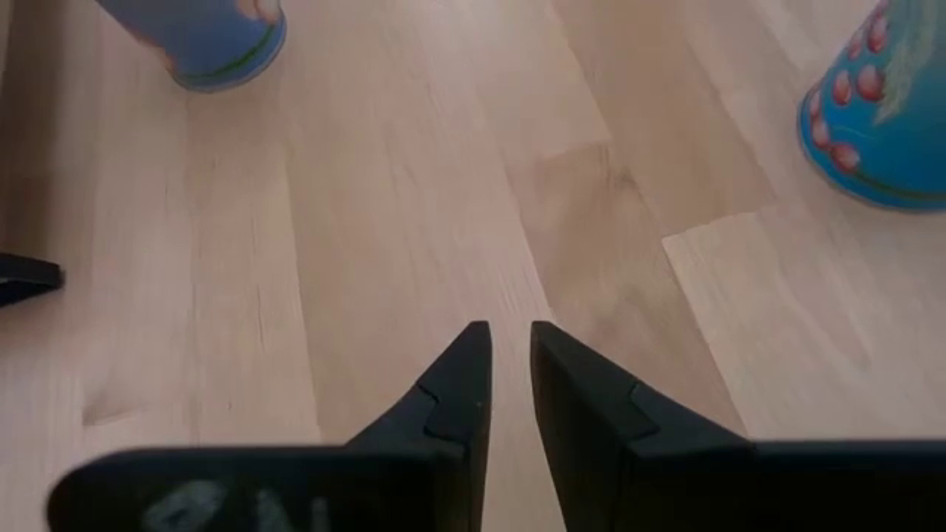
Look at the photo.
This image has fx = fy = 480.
[INFO] the can located at [872, 116] lateral offset from the fingertips: 118 mm right
[INFO] Vertical direction from the gripper axis to the can located at [872, 116] in wrist view: up
[INFO] fingers to the can located at [872, 116] forward along the gripper's pointing direction: 64 mm
